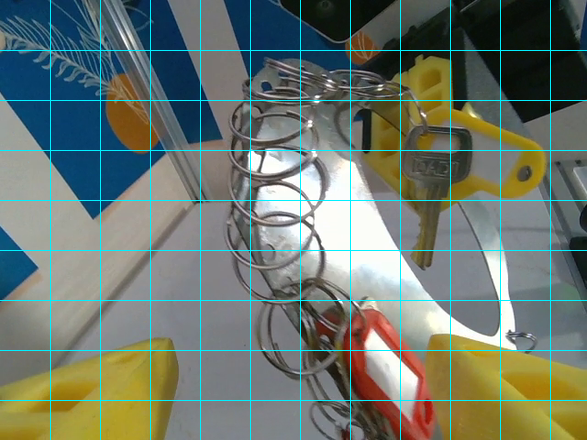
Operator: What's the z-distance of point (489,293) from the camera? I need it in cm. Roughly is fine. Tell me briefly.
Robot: Maybe 46 cm.
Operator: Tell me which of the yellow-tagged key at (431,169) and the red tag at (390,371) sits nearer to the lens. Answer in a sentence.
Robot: The red tag is closest.
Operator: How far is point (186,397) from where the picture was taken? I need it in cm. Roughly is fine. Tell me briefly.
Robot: Somewhere near 46 cm.
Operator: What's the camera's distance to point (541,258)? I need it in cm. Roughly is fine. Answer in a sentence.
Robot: Its depth is about 48 cm.
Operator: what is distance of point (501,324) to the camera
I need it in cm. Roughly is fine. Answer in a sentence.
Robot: It's about 16 cm away.
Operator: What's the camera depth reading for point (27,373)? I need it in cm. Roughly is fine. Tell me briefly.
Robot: Close to 55 cm.
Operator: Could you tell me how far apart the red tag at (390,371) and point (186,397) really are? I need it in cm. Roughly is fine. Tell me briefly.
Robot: approx 44 cm
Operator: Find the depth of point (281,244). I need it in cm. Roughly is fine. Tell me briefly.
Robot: 9 cm, roughly.
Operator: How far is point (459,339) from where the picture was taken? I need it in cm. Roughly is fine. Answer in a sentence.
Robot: It's roughly 8 cm from the lens.
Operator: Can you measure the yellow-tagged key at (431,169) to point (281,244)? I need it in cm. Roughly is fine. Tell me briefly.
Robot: Just about 7 cm.
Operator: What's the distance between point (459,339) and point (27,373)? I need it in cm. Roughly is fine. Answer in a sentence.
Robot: It's about 68 cm.
